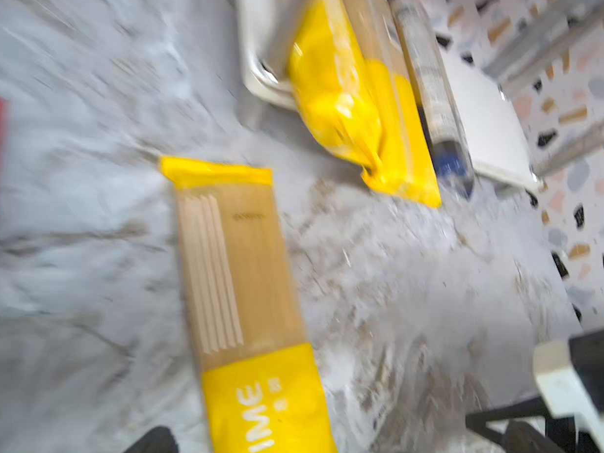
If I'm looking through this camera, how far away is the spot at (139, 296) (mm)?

Roughly 240 mm from the viewpoint.

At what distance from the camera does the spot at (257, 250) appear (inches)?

10.4 in from the camera.

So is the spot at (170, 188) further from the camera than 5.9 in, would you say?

Yes.

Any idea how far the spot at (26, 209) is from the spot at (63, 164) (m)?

~0.038 m

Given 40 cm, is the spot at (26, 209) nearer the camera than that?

Yes.

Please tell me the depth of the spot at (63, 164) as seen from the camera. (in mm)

It's roughly 256 mm from the lens.

